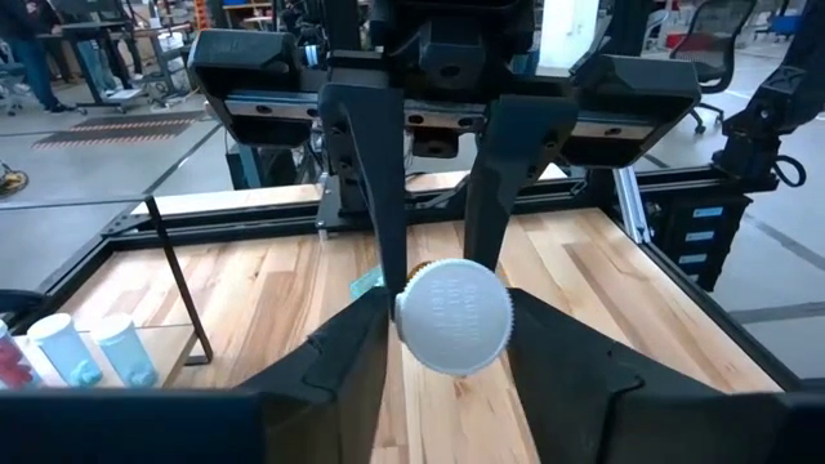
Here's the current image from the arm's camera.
### how far is the cap located at (454,304) off the gripper line vertically in the hand cam
[inches] Tell me briefly.
0.3 inches up relative to the gripper axis.

